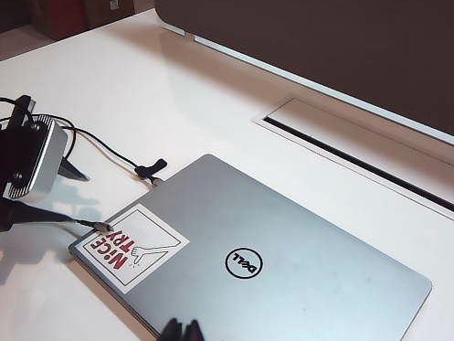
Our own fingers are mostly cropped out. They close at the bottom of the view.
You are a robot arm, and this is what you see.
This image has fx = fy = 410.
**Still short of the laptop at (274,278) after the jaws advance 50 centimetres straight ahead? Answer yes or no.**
No

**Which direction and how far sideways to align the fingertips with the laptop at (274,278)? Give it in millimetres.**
56 millimetres right

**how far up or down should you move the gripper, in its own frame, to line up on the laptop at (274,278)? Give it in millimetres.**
236 millimetres down

